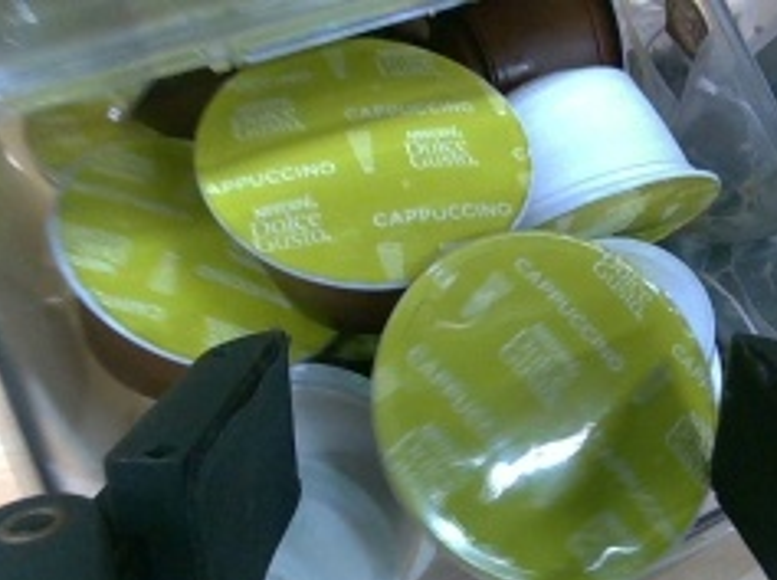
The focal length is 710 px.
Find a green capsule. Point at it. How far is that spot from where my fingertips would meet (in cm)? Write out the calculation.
Where the fingertips would meet: at (526, 434), depth ≈ 11.2 cm
Green capsule: at (539, 407), depth ≈ 9.9 cm
Ahead = object depth − fingertip depth = 9.9 − 11.2 = -1.3 cm
Right of the fingertips ≈ 0.0 cm
Down from the fingertips ≈ -0.4 cm
Total distance = √(ahead² + right² + down²) = √((-1.3)² + 0.0² + (-0.4)²) = 1.4 cm
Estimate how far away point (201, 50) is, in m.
0.091
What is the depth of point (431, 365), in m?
0.097
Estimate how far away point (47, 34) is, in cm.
8.3
